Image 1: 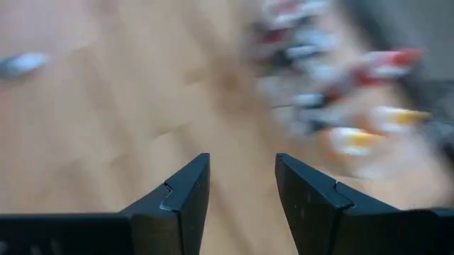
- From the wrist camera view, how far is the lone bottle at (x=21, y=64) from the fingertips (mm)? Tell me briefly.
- That's about 334mm.
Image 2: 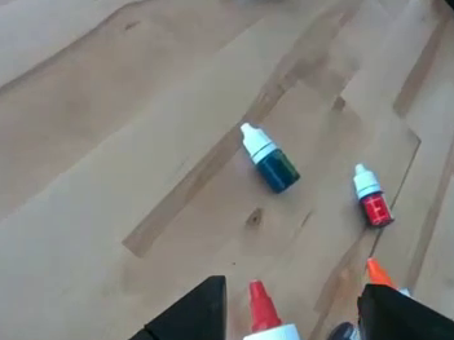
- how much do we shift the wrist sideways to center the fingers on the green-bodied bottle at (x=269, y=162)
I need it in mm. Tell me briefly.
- Maybe 5mm to the left.
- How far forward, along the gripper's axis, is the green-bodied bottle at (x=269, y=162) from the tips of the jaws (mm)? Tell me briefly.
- Approx. 157mm.
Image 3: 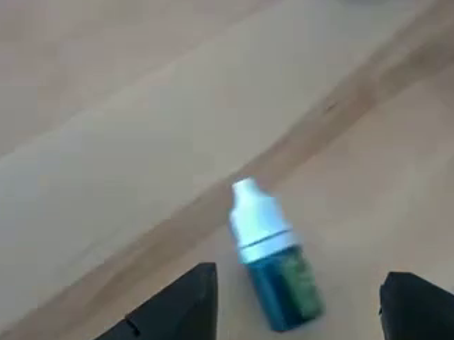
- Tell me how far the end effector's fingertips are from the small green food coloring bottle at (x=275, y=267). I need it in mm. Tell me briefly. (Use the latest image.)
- Approximately 29mm.
